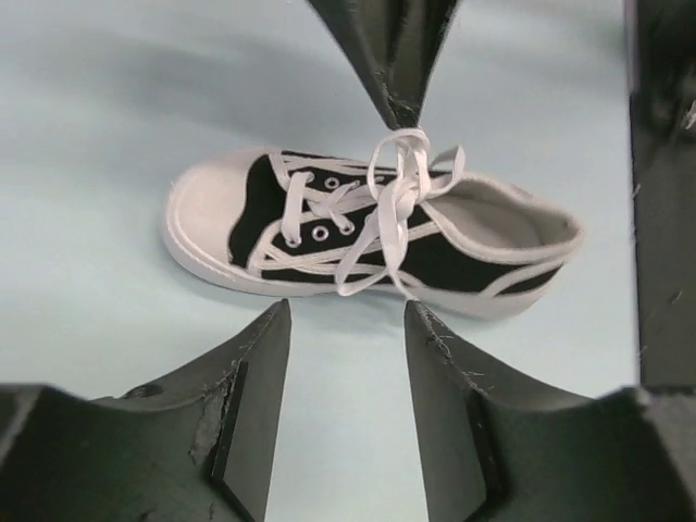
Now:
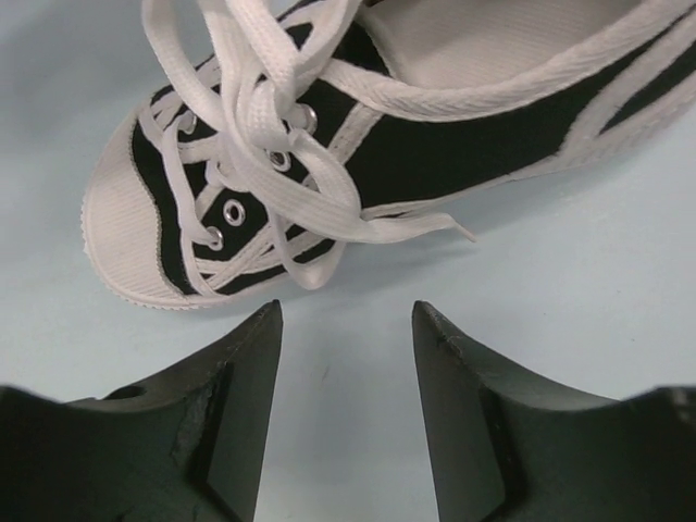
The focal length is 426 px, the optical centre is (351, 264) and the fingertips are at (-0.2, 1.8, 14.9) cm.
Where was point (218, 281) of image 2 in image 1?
[272, 264]
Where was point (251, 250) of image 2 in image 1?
[315, 258]
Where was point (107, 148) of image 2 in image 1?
[231, 154]
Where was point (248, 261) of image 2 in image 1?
[306, 263]
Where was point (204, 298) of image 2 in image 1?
[244, 272]
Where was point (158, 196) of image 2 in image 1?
[251, 198]
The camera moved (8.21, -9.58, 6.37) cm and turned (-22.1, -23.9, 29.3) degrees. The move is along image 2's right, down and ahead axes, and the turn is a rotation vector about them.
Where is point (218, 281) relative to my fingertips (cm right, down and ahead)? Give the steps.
Same point in image 1: (272, 264)
Lens distortion: small
Without the rotation = (272, 264) rotated by (22.1, 23.9, -29.3) degrees = (413, 91)
Parallax in x = 413 - 218 = 195 px
Pixels from centre = 413 - 351 = 62 px
Depth = (focal length · move right - pixels from centre · move ahead) / parallax = (426 · 8.21 - 62 · 6.37) / 195 = (3497.46 - 394.94) / 195 = 3102.52 / 195 = 15.9 cm
Right of the camera = (x - centre x) · depth / focal length = (218 - 351) · 15.9 / 426 = -5.0 cm
Down from the camera = (y - centre y) · depth / focal length = (281 - 264) · 15.9 / 426 = 0.6 cm
Offset = (right, down, depth) - fingertips = (-5.0, 0.6, 15.9) - (-0.2, 1.8, 14.9) = (-4.8, -1.2, 1.0) cm
Would closing now pinch that exact spot? no
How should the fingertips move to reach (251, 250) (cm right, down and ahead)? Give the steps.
Same point in image 1: (315, 258)
Lens distortion: small
Without the rotation = (315, 258) rotated by (22.1, 23.9, -29.3) degrees = (452, 57)
Parallax in x = 452 - 251 = 201 px
Pixels from centre = 452 - 351 = 101 px
Depth = (focal length · move right - pixels from centre · move ahead) / parallax = (426 · 8.21 - 101 · 6.37) / 201 = (3497.46 - 643.37) / 201 = 2854.09 / 201 = 14.2 cm
Right of the camera = (x - centre x) · depth / focal length = (251 - 351) · 14.2 / 426 = -3.3 cm
Down from the camera = (y - centre y) · depth / focal length = (250 - 264) · 14.2 / 426 = -0.5 cm
Offset = (right, down, depth) - fingertips = (-3.3, -0.5, 14.2) - (-0.2, 1.8, 14.9) = (-3.1, -2.3, -0.7) cm
Would closing now pinch that exact spot? no
